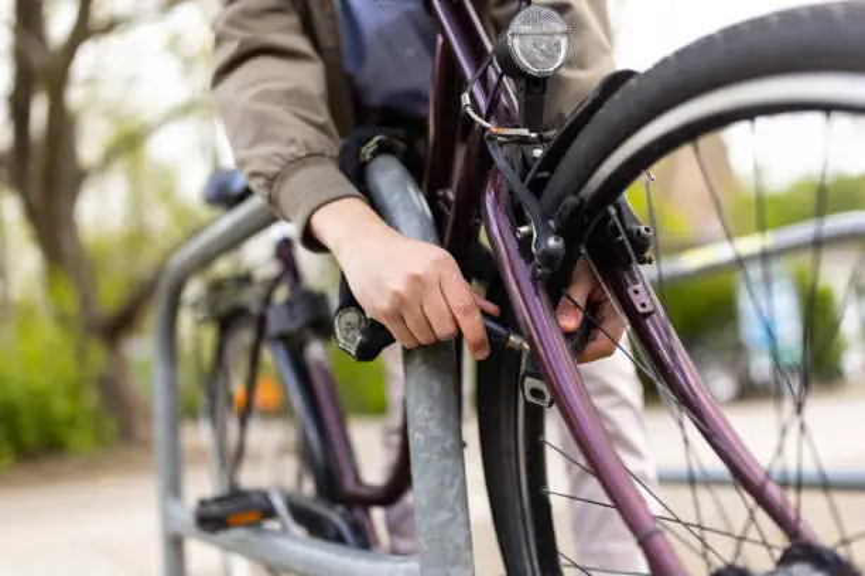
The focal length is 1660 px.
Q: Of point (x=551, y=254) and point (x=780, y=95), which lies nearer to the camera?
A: Point (x=780, y=95).
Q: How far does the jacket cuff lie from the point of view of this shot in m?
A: 1.81 m.
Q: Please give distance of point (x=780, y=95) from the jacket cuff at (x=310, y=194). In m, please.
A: 0.61 m.
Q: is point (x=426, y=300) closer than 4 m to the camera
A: Yes.
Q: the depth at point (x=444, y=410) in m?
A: 1.72 m.
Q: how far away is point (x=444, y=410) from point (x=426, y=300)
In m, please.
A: 0.13 m.
